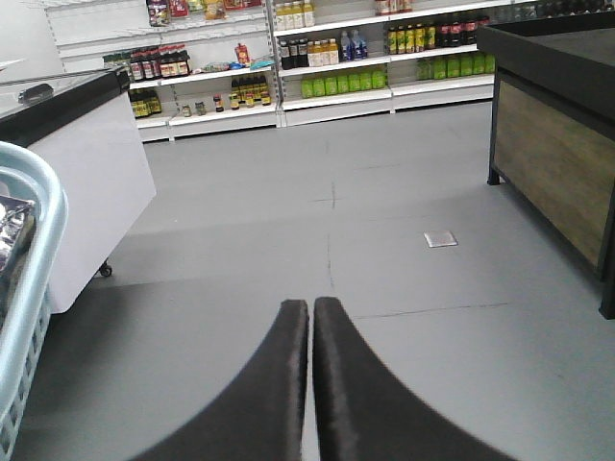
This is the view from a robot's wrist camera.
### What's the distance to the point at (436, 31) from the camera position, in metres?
3.740 m

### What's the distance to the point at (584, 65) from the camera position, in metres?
1.251 m

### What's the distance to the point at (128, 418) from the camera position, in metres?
1.328 m

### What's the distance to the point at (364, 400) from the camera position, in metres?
0.073 m

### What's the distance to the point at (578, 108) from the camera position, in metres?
1.419 m

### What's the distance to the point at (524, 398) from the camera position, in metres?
1.220 m

